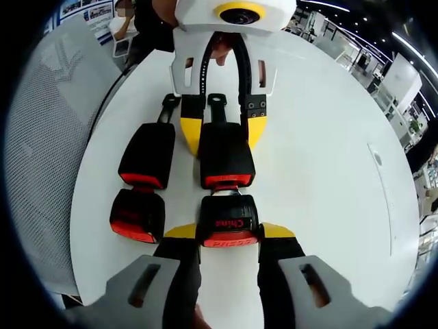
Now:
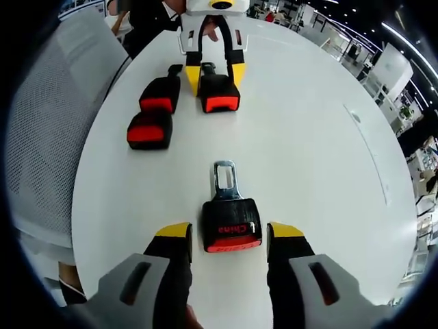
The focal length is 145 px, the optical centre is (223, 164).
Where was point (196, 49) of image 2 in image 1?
[197, 91]
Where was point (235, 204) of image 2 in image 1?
moved
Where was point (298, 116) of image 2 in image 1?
[322, 177]
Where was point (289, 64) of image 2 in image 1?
[311, 89]
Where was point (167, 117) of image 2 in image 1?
[156, 210]
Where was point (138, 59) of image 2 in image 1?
[133, 77]
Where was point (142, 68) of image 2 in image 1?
[134, 94]
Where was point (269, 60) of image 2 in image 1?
[290, 85]
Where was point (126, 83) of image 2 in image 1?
[114, 117]
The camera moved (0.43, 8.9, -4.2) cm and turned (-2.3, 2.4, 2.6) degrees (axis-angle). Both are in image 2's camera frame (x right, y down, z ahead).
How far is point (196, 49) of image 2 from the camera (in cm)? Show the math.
Match in image 1: (197, 91)
Lens distortion: too large to triangulate
Estimated depth ≈ 14.8 cm
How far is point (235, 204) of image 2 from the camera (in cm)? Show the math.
Match in image 1: it moved, so can't triangulate
Estimated depth ≈ 12.2 cm
